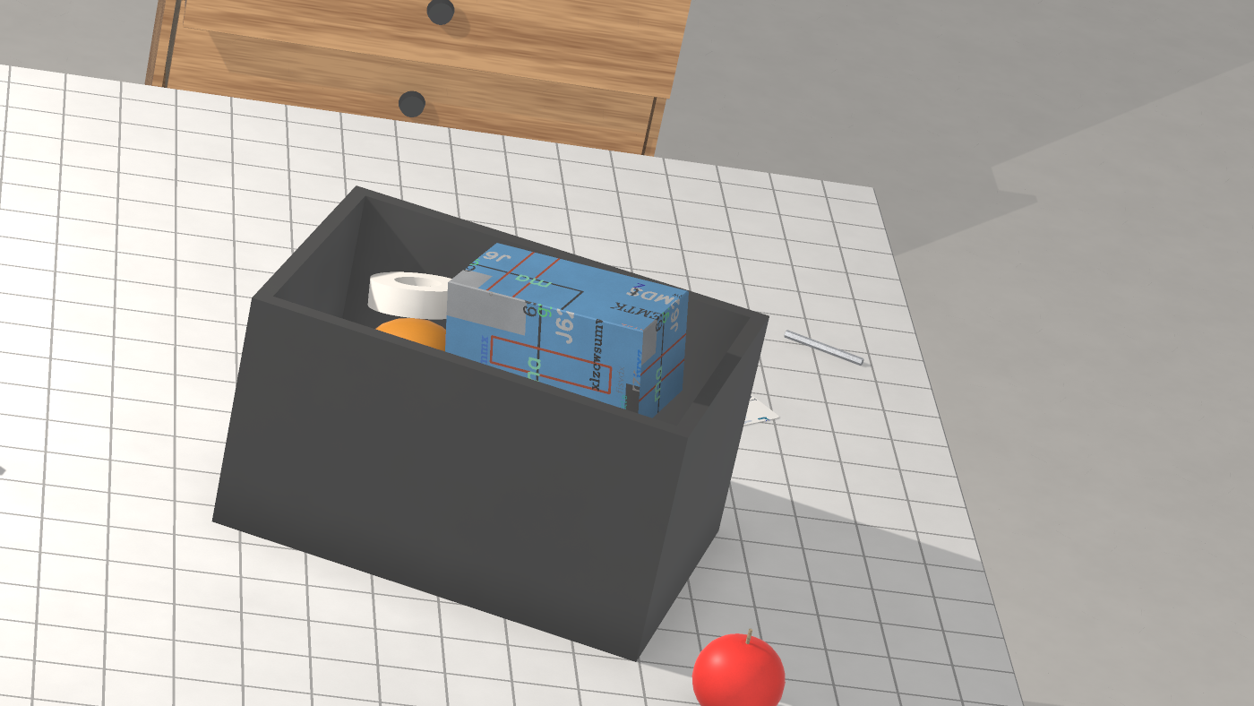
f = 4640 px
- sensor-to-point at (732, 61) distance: 18.4 ft
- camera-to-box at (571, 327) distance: 9.8 ft
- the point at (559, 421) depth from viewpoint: 9.7 ft
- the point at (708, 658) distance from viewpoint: 9.7 ft
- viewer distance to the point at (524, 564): 9.9 ft
